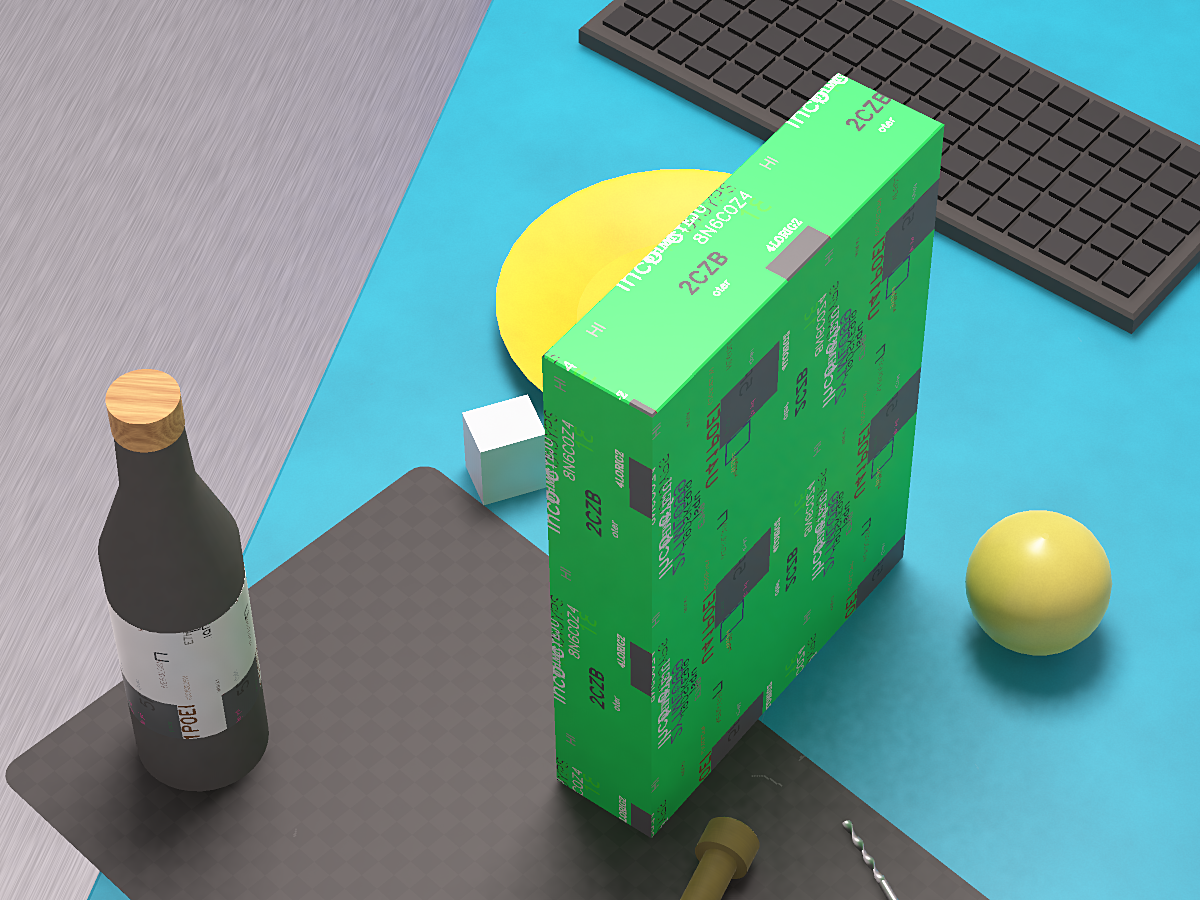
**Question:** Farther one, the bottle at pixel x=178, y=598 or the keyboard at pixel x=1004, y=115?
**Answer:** the keyboard

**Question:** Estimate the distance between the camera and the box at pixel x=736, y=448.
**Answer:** 4.2 feet

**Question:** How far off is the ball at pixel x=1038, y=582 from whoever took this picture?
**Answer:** 4.7 feet

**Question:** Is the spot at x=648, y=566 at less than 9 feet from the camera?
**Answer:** yes

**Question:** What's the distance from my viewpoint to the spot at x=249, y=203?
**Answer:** 9.4 feet

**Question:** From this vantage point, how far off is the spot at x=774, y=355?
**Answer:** 4.2 feet

